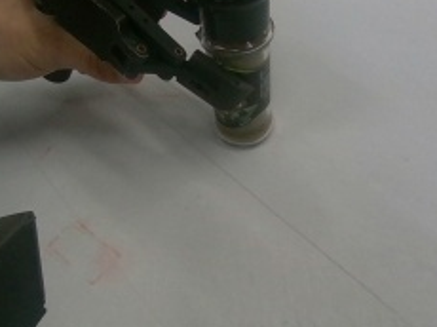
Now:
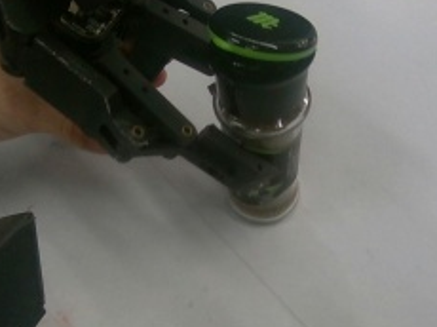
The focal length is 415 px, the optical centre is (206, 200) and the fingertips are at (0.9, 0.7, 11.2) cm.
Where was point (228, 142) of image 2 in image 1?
[211, 63]
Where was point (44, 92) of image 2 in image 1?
[69, 25]
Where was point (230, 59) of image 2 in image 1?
out of view
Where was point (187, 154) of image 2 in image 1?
[180, 74]
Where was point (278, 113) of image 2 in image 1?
[248, 34]
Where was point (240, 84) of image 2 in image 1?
[217, 8]
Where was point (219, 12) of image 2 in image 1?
out of view
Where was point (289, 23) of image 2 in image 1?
out of view
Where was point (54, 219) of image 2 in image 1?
[68, 156]
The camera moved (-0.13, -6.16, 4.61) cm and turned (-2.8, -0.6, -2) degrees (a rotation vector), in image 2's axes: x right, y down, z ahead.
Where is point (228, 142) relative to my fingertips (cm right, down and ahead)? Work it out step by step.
In image 1: (211, 63)
Lens distortion: small
Corrected for the turn = (211, 63) rotated by (2.8, 0.6, 2) degrees = (221, 40)
Shift in y = 40 − 142 = -102 px
Pixels from centre = 40 − 200 = -160 px
Depth = (focal length × move down − pixels from centre × move ahead) ÷ shift = (415 × (-6.16) − (-160) × 4.61) ÷ (-102) = (-2556.4 − (-737.6)) ÷ (-102) = -1818.8 ÷ (-102) = 17.8 cm
Right of the camera = (x − centre x) × depth ÷ focal length = (228 − 206) × 17.8 ÷ 415 = 0.9 cm
Down from the camera = (y − centre y) × depth ÷ focal length = (142 − 200) × 17.8 ÷ 415 = -2.5 cm
Offset = (right, down, depth) − fingertips = (0.9, -2.5, 17.8) − (0.9, 0.7, 11.2) = (0.0, -3.2, 6.6) cm
Between the fingers? no
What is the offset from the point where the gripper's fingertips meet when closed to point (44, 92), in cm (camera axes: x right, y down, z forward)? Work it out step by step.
In image 1: (69, 25)
Lens distortion: small
Corrected for the turn = (69, 25) rotated by (2.8, 0.6, 2) degrees = (77, -4)
Shift in y = -4 − 92 = -96 px
Pixels from centre = -4 − 200 = -204 px
Depth = (focal length × move down − pixels from centre × move ahead) ÷ shift = (415 × (-6.16) − (-204) × 4.61) ÷ (-96) = (-2556.4 − (-940.44)) ÷ (-96) = -1615.96 ÷ (-96) = 16.8 cm
Right of the camera = (x − centre x) × depth ÷ focal length = (44 − 206) × 16.8 ÷ 415 = -6.6 cm
Down from the camera = (y − centre y) × depth ÷ focal length = (92 − 200) × 16.8 ÷ 415 = -4.4 cm
Offset = (right, down, depth) − fingertips = (-6.6, -4.4, 16.8) − (0.9, 0.7, 11.2) = (-7.5, -5.1, 5.6) cm
Between the fingers? no
